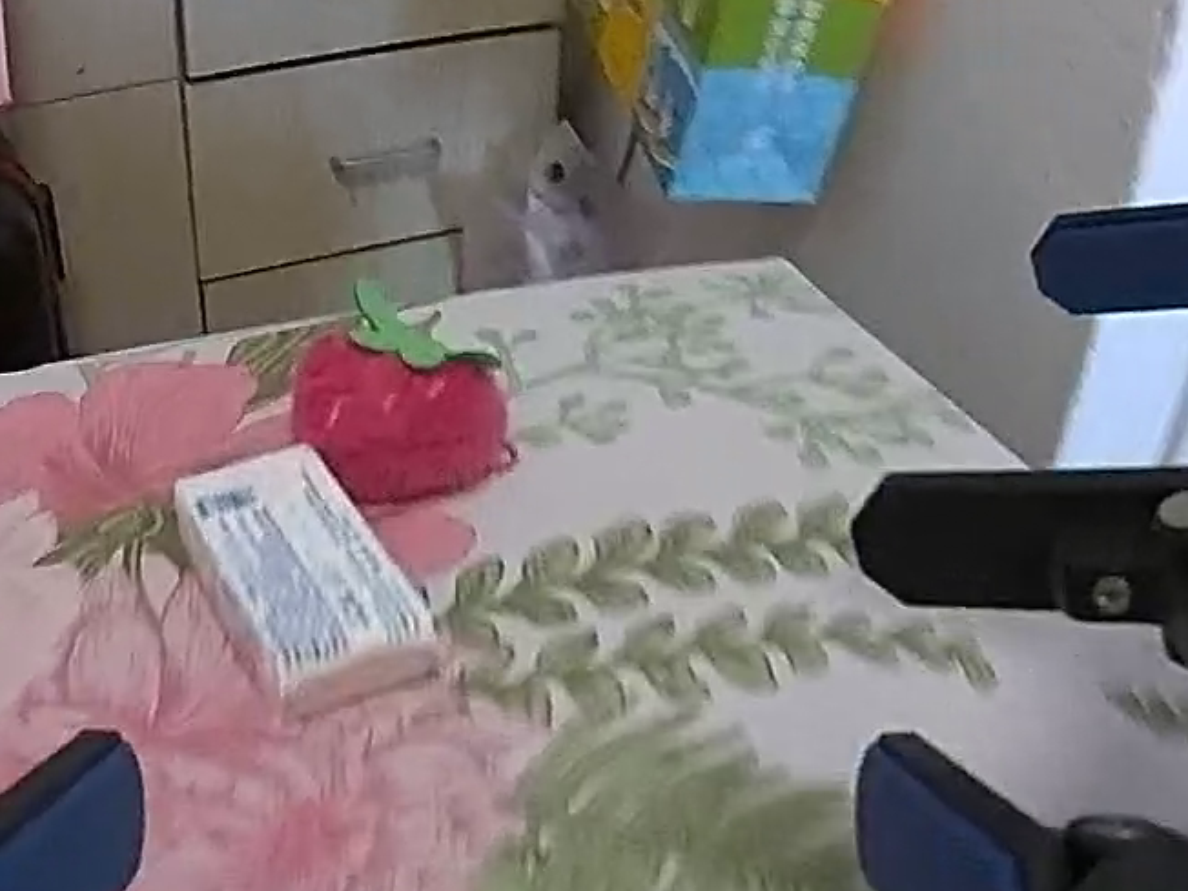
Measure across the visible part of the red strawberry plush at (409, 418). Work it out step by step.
True span ~ 6.3 cm
Endpoints: (304, 354), (494, 470)
Span in the image = sqrt((494 - 304)**2 + (470 - 354)**2) = 223 px
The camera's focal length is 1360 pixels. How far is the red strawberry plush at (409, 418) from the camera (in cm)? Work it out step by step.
Depth = focal length * true span / span in the image = 1360 * 6.3 / 223 = 38.4 cm
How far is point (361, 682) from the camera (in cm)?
32.0
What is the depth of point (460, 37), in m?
1.165
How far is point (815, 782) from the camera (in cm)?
30.7
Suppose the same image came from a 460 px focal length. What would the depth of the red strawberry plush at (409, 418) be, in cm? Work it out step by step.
Depth = focal length * true span / span in the image = 460 * 6.3 / 223 = 13.0 cm
